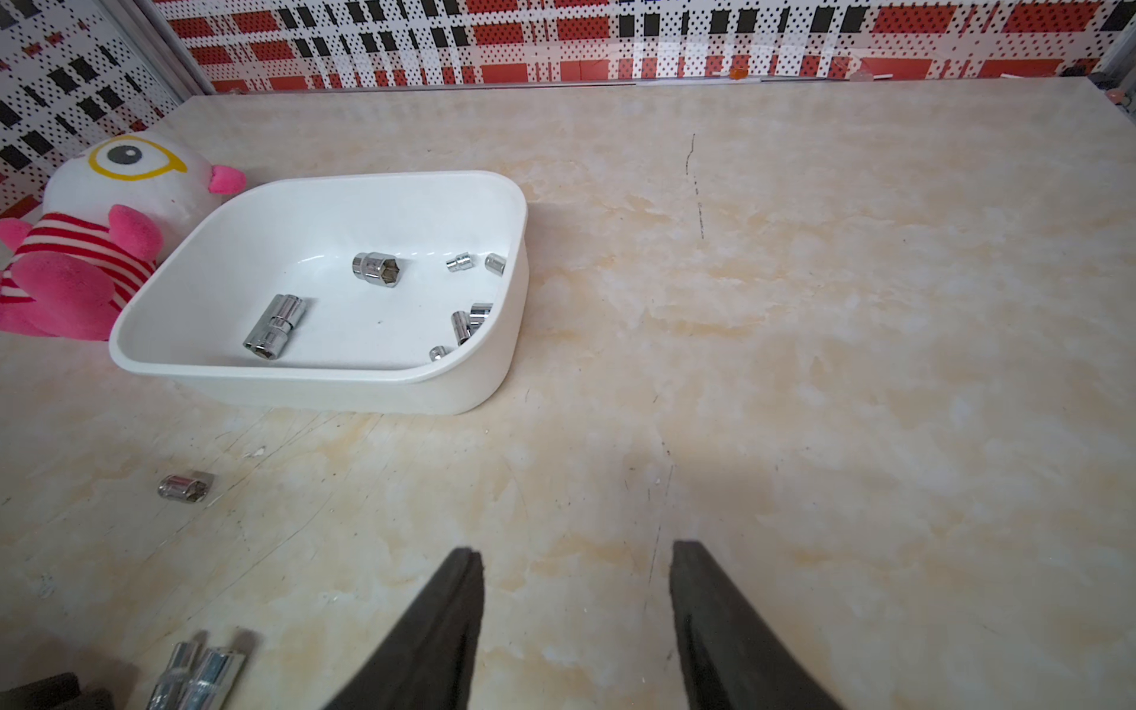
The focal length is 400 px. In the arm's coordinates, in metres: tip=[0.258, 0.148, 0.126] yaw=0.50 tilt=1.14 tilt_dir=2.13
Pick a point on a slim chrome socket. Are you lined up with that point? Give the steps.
Slim chrome socket: pixel (266, 338)
Spot straight below the gripper: (604, 633)
Gap right in the image ≈ -0.241 m
Gap up in the image ≈ 0.167 m
Image right, in the arm's axes = (cos(yaw), sin(yaw)) = (cos(0.50), sin(0.50)) = (0.878, 0.479)
Image up, in the arm's axes = (-sin(yaw), cos(yaw)) = (-0.479, 0.878)
Move = gap right × image right + gap up × image up = -0.241 × (0.878, 0.479) + 0.167 × (-0.479, 0.878) = (-0.292, 0.031) m
New position = tip + move = (0.258, 0.148) + (-0.292, 0.031) = (-0.034, 0.179) m
Distance to move = √((-0.292)² + 0.031²) = 0.294 m
Lined up (within 0.02 m)? 0.294 ≥ 0.02, so no
